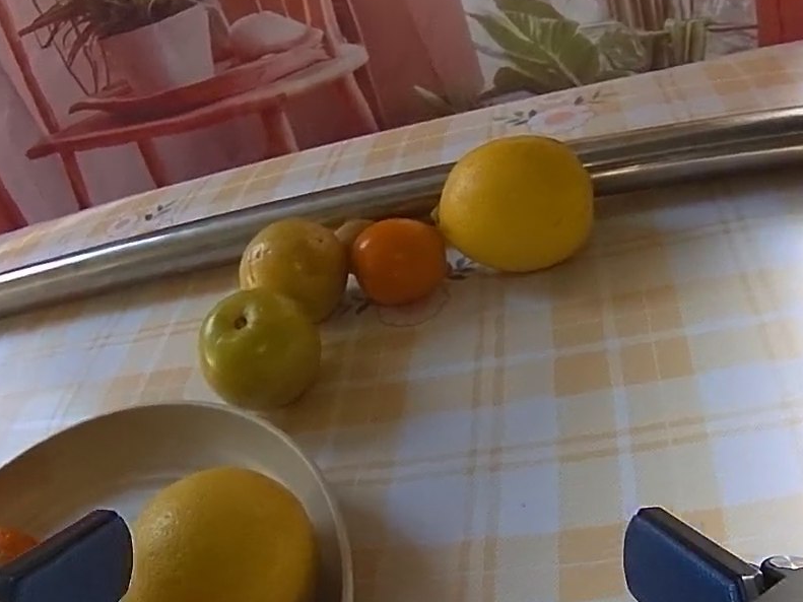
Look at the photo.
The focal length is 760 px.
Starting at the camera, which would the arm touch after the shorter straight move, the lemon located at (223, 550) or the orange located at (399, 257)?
the lemon
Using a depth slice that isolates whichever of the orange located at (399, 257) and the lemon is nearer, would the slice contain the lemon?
yes
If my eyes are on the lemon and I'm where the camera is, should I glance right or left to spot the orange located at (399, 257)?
right
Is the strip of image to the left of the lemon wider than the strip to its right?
no
